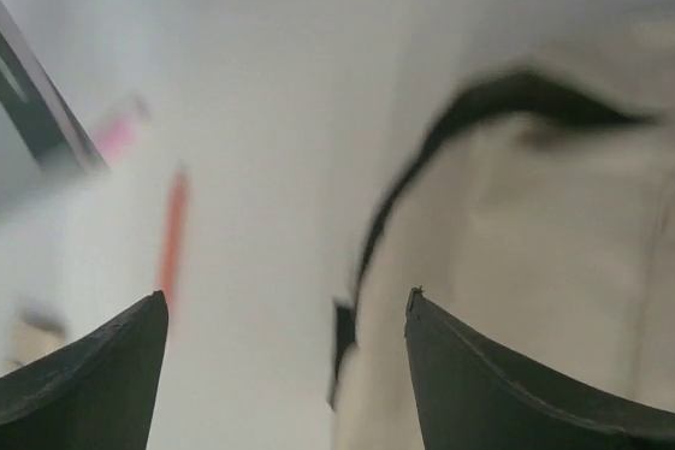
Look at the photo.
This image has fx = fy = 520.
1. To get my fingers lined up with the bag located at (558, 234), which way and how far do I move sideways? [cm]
14 centimeters right.
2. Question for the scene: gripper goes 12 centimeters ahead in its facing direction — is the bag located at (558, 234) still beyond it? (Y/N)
N.
